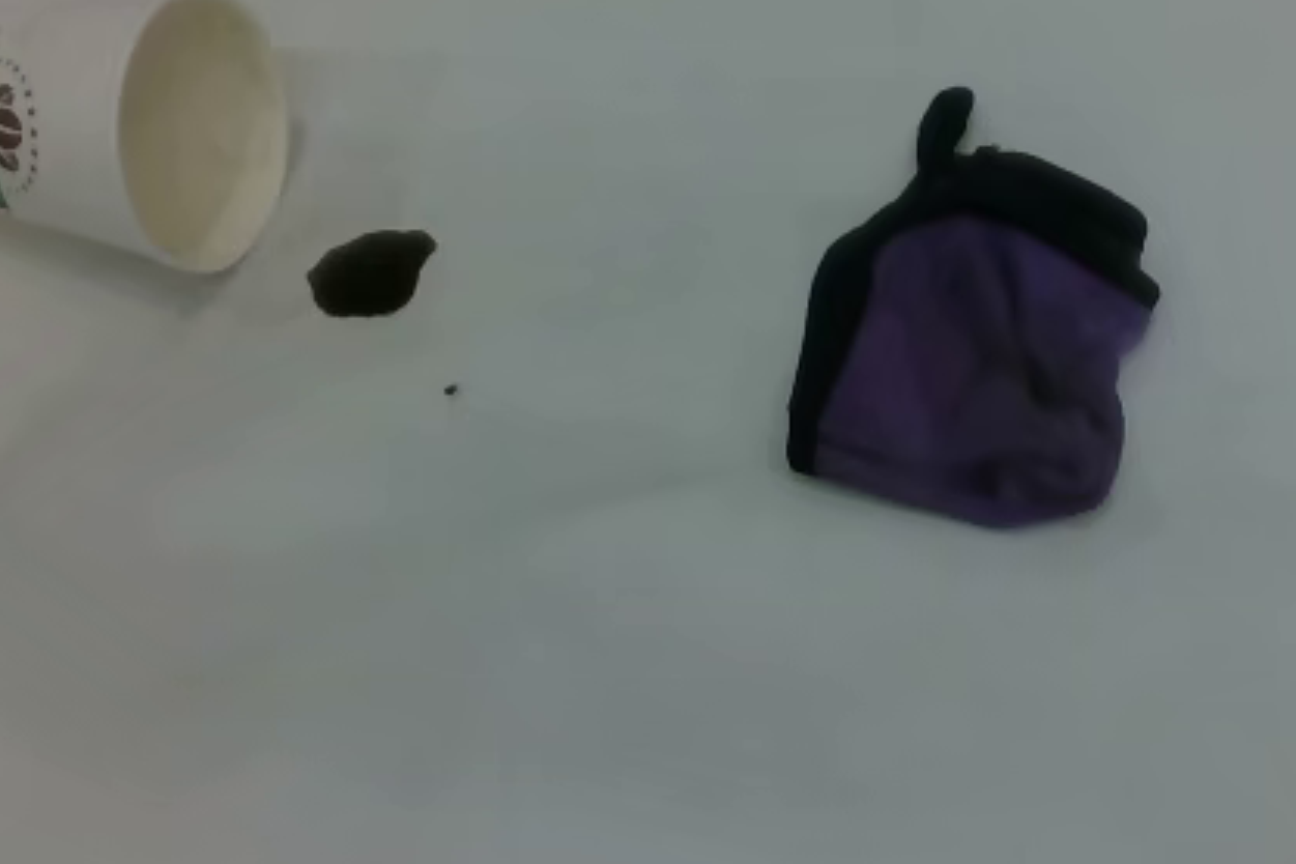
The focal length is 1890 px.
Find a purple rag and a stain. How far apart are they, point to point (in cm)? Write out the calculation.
Purple rag: pixel (977, 321), depth: about 56.9 cm
Stain: pixel (365, 278), depth: about 61.6 cm
Difference in the image plane: about 19.5 cm
Depth difference = 61.6 - 56.9 = 4.7 cm
Distance = sqrt(difference in the image plane^2 + depth difference^2) = sqrt(19.5^2 + 4.7^2) = 20.1 cm
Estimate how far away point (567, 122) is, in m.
0.648
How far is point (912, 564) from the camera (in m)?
0.545
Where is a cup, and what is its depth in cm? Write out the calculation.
Pixel: (122, 122)
Edges: (58, 8), (85, 233)
Size in the image = sqrt((85 - 58)^2 + (233 - 8)^2) = 227 px
Actual size: about 6.7 cm
Depth = focal length * actual size / size in the image = 1890 * 6.7 / 227 = 55.8 cm
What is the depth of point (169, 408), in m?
0.591
